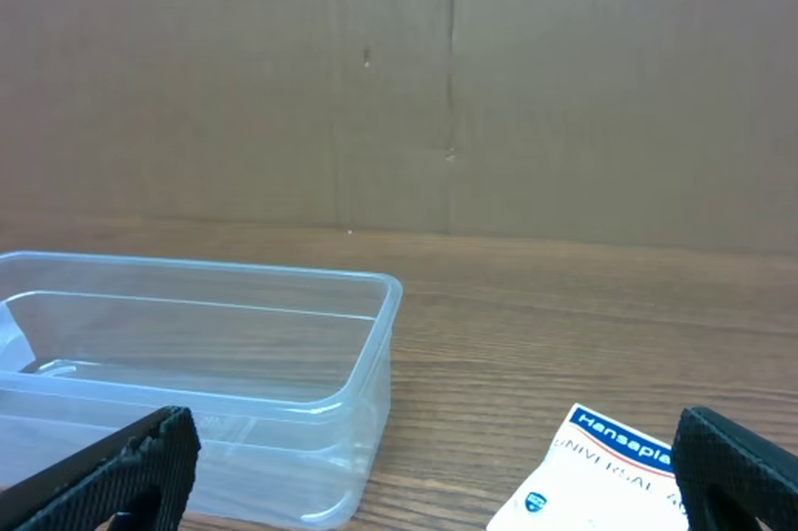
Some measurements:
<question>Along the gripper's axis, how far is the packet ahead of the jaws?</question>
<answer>about 10.8 centimetres</answer>
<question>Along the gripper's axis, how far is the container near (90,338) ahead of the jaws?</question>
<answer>about 26.6 centimetres</answer>
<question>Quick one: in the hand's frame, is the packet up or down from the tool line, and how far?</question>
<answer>down: 14.1 centimetres</answer>
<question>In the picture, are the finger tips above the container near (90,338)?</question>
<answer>no</answer>
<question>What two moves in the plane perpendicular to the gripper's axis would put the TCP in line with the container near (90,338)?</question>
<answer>left: 27.8 centimetres / down: 16.3 centimetres</answer>
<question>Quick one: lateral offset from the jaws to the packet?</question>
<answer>right: 8.7 centimetres</answer>
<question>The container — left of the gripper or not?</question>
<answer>yes</answer>
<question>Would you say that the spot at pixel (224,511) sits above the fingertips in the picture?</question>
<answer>no</answer>
